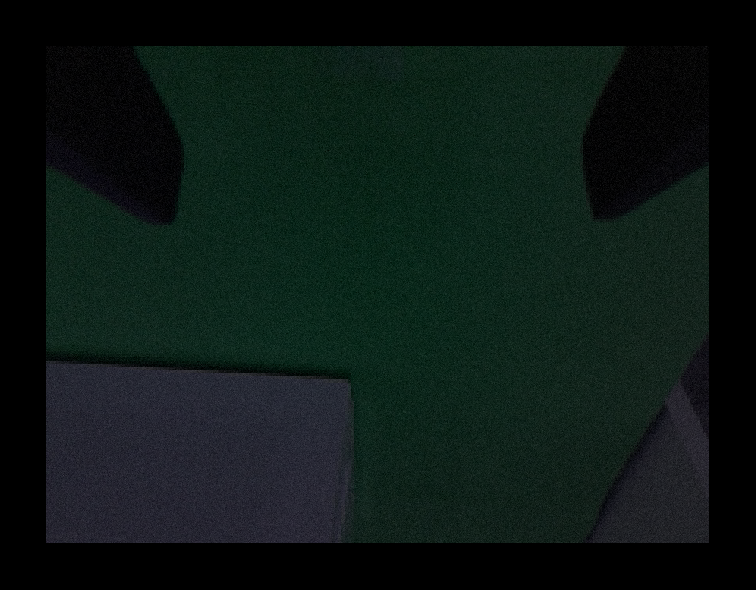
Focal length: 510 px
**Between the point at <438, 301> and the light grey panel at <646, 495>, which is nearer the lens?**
point at <438, 301>

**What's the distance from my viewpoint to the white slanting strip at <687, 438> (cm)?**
55.3

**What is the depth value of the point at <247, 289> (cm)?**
47.6

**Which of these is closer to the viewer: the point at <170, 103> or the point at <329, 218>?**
point at <170, 103>

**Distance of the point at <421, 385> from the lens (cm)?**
55.5

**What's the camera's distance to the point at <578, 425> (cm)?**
59.0

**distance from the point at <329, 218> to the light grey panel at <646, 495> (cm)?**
50.2

